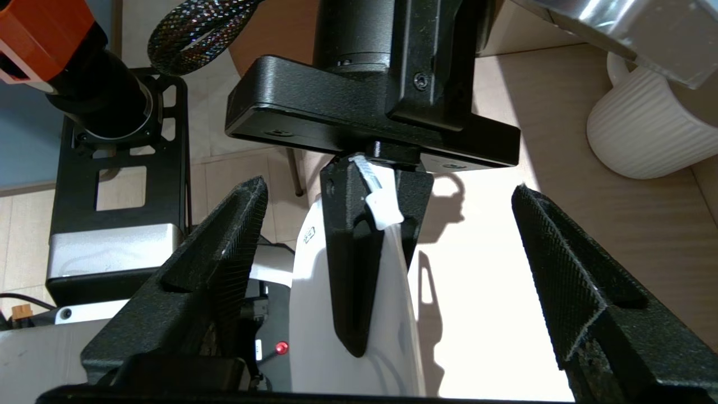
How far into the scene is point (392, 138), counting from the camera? 11.8 cm
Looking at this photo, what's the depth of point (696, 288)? 31.0 cm
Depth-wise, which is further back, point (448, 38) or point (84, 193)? Point (84, 193)
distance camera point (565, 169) 34.1 cm
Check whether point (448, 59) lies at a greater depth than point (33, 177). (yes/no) No
